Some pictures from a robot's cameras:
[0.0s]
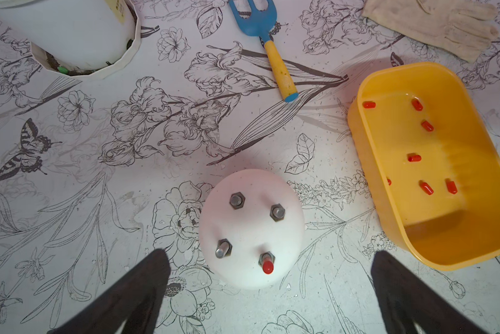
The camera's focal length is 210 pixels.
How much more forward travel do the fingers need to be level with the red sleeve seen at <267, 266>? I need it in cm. approximately 4.5 centimetres
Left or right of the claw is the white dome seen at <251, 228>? left
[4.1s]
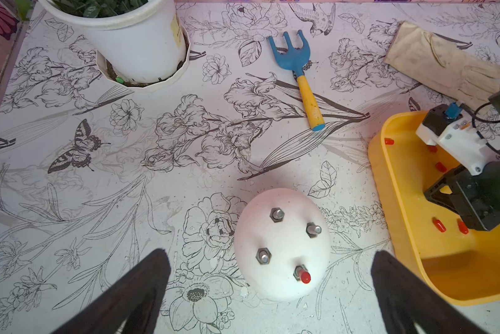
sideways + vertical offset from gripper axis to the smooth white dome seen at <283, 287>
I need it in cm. right by 1.2 centimetres, down by 12.5 centimetres
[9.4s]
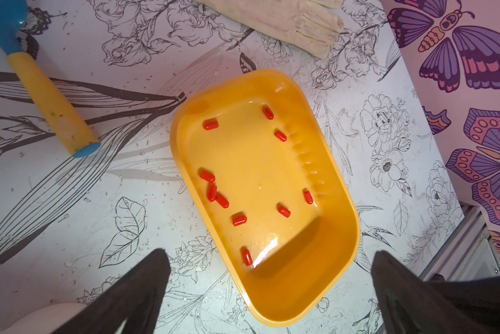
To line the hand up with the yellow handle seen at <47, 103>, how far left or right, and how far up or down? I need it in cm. left by 21.0 centimetres, up by 3.1 centimetres
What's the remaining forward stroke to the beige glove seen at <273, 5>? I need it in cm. approximately 33.2 centimetres
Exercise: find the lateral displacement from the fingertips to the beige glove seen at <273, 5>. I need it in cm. right by 0.4 centimetres
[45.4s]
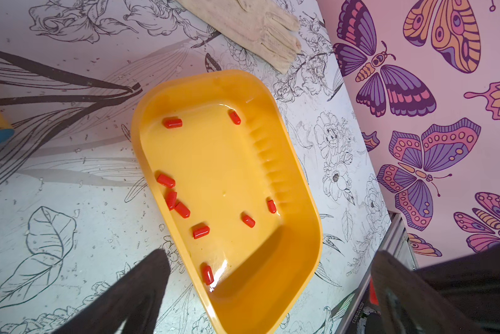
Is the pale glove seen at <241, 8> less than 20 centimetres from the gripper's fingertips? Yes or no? no
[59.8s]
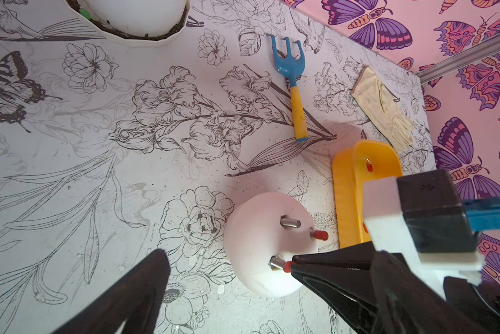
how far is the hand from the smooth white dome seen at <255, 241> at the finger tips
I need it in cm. approximately 14.5 centimetres
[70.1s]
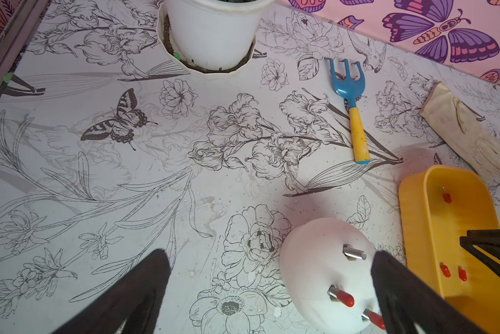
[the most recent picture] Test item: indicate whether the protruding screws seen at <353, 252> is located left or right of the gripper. right
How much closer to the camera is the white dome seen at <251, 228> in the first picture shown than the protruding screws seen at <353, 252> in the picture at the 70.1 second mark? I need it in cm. 3.4 centimetres
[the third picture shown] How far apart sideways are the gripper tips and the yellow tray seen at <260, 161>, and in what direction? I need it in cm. left by 1.5 centimetres
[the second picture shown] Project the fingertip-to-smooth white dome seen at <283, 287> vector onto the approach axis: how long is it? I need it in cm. approximately 6.4 centimetres
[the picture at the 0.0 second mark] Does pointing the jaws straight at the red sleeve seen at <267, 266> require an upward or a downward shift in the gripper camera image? down
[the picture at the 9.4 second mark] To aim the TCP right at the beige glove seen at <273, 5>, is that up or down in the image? up
